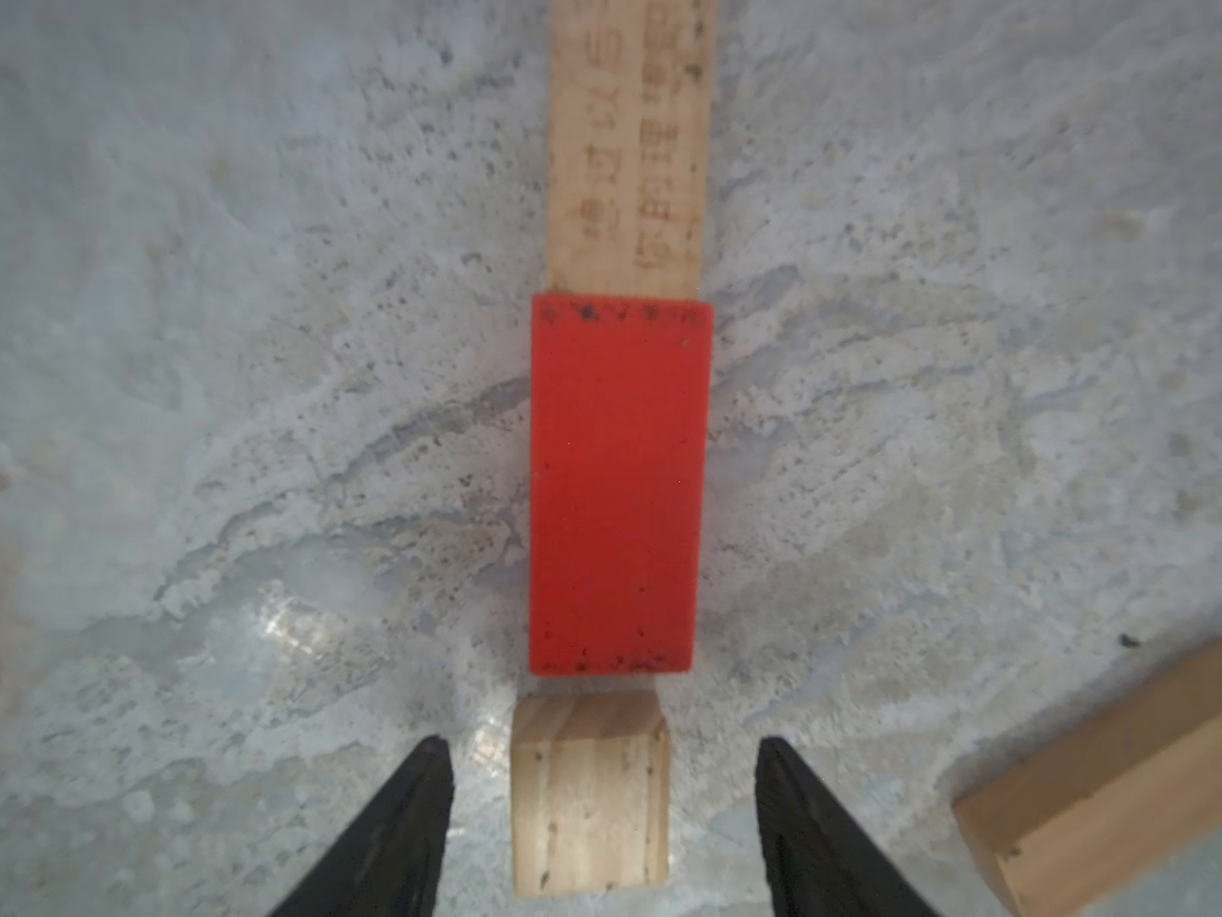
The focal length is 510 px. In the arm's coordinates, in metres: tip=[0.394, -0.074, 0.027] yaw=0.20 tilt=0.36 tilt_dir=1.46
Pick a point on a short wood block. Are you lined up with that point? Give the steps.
Short wood block: at (592, 800)
Where the gripper would land: (607, 757)
Offset right in the image ≈ -0.003 m
Offset up in the image ≈ -0.005 m
Image right, in the arm's axes = (cos(yaw), sin(yaw)) = (cos(0.20), sin(0.20)) = (0.980, 0.199)
Image up, in the arm's axes = (-sin(yaw), cos(yaw)) = (-0.199, 0.980)
Move = offset right × image right + offset up × image up = -0.003 × (0.980, 0.199) + (-0.005) × (-0.199, 0.980) = (-0.002, -0.005) m
New position = tip + move = (0.394, -0.074) + (-0.002, -0.005) = (0.392, -0.079) m
Distance to move = √((-0.002)² + (-0.005)²) = 0.005 m
Lined up (within 0.02 m)? 0.005 < 0.02, so yes
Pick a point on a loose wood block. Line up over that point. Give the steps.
Loose wood block: at (1138, 777)
Where the gripper would land: (607, 757)
Offset right in the image ≈ 0.112 m
Offset up in the image ≈ -0.011 m
Image right, in the arm's axes = (cos(yaw), sin(yaw)) = (cos(0.20), sin(0.20)) = (0.980, 0.199)
Image up, in the arm's axes = (-sin(yaw), cos(yaw)) = (-0.199, 0.980)
Move = offset right × image right + offset up × image up = 0.112 × (0.980, 0.199) + (-0.011) × (-0.199, 0.980) = (0.112, 0.012) m
New position = tip + move = (0.394, -0.074) + (0.112, 0.012) = (0.506, -0.062) m
Distance to move = √(0.112² + 0.012²) = 0.113 m
Lined up to begin with (within 0.02 m)? 0.113 ≥ 0.02, so no
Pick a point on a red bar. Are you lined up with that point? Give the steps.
Red bar: at (615, 483)
Where the gripper would land: (607, 757)
Offset right in the image ≈ 0.001 m
Offset up in the image ≈ 0.050 m
Image right, in the arm's axes = (cos(yaw), sin(yaw)) = (cos(0.20), sin(0.20)) = (0.980, 0.199)
Image up, in the arm's axes = (-sin(yaw), cos(yaw)) = (-0.199, 0.980)
Move = offset right × image right + offset up × image up = 0.001 × (0.980, 0.199) + 0.050 × (-0.199, 0.980) = (-0.009, 0.049) m
New position = tip + move = (0.394, -0.074) + (-0.009, 0.049) = (0.385, -0.025) m
Distance to move = √((-0.009)² + 0.049²) = 0.050 m
Lined up (within 0.02 m)? 0.050 ≥ 0.02, so no
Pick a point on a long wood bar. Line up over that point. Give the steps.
Long wood bar: at (630, 143)
Where the gripper would land: (607, 757)
Offset right in the image ≈ 0.002 m
Offset up in the image ≈ 0.097 m
Image right, in the arm's axes = (cos(yaw), sin(yaw)) = (cos(0.20), sin(0.20)) = (0.980, 0.199)
Image up, in the arm's axes = (-sin(yaw), cos(yaw)) = (-0.199, 0.980)
Move = offset right × image right + offset up × image up = 0.002 × (0.980, 0.199) + 0.097 × (-0.199, 0.980) = (-0.017, 0.095) m
New position = tip + move = (0.394, -0.074) + (-0.017, 0.095) = (0.377, 0.021) m
Distance to move = √((-0.017)² + 0.095²) = 0.097 m
Lined up to begin with (within 0.02 m)? 0.097 ≥ 0.02, so no
